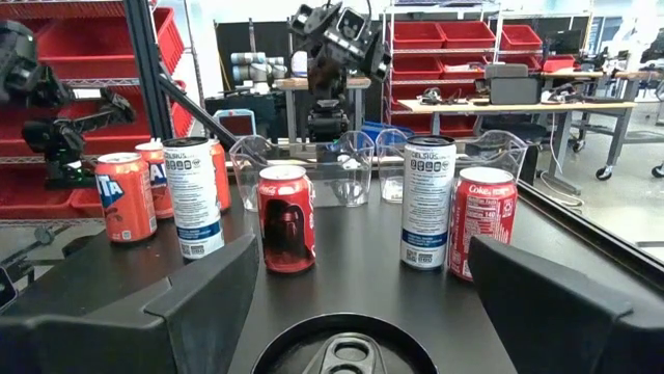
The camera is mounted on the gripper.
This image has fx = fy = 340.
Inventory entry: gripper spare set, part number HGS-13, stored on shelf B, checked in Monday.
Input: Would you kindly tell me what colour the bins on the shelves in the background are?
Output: The bins on the background shelves are red.
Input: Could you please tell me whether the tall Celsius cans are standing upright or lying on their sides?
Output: The tall Celsius cans are standing upright.
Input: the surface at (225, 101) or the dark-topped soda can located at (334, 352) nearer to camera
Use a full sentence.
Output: Out of the surface at (225, 101) and the dark-topped soda can located at (334, 352), closest to the camera is the dark-topped soda can located at (334, 352).
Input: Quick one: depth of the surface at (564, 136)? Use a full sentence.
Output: In camera coordinates, the surface at (564, 136) has a depth of 3.13 m.
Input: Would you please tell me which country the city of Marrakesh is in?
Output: Morocco
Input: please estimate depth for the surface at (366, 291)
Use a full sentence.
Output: The distance from the camera to the surface at (366, 291) comes out to 0.38 m.
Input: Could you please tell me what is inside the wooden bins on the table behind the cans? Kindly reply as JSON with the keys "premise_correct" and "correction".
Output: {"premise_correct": false, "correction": "The bins on the table behind the cans are clear and see-through, not wooden."}
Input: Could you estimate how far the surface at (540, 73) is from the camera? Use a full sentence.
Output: In camera coordinates, the surface at (540, 73) has a depth of 3.25 m.
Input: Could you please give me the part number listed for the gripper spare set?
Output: HGS-13
